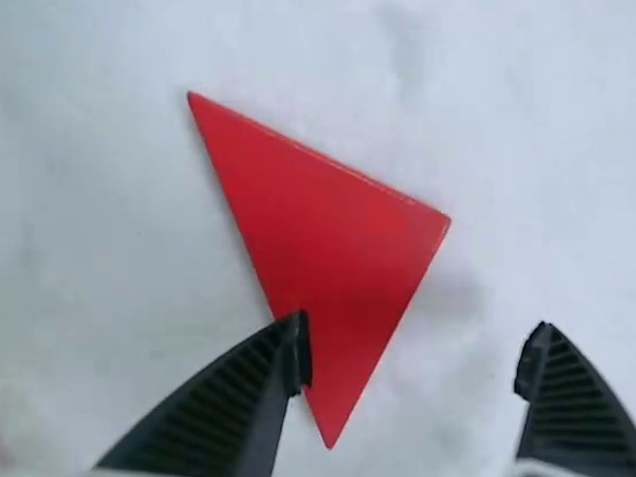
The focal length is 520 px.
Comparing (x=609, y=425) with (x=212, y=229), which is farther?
(x=212, y=229)

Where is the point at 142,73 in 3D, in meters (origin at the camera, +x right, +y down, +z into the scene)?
(-0.042, -0.040, 0.129)

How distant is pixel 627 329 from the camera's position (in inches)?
5.06

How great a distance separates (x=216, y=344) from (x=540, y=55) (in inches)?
4.27

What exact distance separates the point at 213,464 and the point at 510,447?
0.09 metres

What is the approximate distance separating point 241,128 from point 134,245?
43mm

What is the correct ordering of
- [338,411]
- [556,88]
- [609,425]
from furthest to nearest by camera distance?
1. [338,411]
2. [556,88]
3. [609,425]

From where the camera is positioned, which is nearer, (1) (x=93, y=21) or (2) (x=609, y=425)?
(2) (x=609, y=425)

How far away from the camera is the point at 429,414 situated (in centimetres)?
13.9

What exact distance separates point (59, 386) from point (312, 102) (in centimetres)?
10.6

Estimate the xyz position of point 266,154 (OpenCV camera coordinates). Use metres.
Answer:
(-0.012, -0.020, 0.124)

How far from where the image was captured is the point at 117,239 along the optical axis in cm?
13.8

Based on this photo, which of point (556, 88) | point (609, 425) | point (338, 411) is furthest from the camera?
point (338, 411)

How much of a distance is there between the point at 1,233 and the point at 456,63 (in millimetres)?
124

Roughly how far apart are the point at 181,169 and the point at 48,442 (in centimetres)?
9.1

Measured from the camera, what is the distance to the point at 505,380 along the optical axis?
0.442 feet

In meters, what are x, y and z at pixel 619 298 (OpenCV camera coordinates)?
(0.076, 0.015, 0.127)

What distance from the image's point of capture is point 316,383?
136 mm

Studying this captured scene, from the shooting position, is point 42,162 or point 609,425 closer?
point 609,425

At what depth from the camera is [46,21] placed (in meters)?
0.13

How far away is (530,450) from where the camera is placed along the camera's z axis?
82 millimetres

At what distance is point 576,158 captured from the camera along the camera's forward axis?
121 mm

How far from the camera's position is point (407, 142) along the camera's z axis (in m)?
0.12
